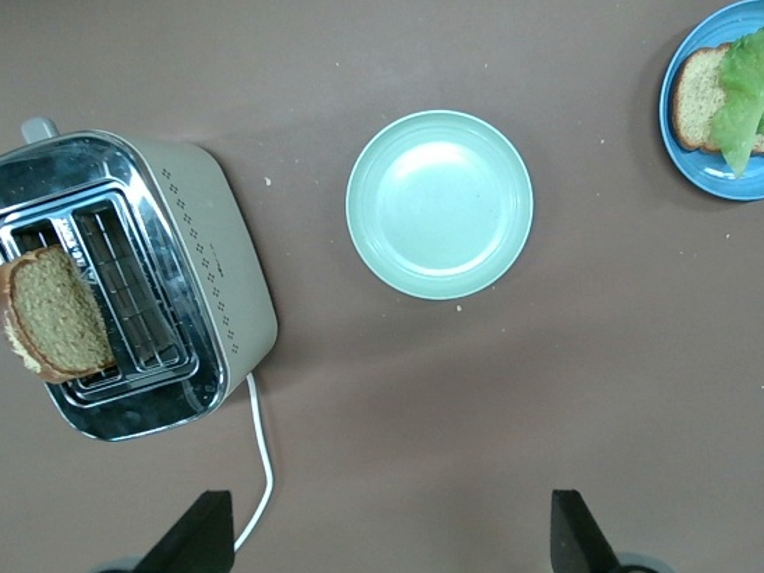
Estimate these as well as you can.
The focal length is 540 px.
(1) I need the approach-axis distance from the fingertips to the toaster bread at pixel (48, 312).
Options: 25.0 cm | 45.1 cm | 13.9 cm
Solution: 25.0 cm
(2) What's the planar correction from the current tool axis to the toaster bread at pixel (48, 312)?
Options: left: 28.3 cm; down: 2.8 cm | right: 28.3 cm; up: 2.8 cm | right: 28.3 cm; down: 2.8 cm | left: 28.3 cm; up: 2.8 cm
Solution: left: 28.3 cm; up: 2.8 cm
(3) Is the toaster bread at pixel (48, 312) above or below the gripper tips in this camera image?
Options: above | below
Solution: above
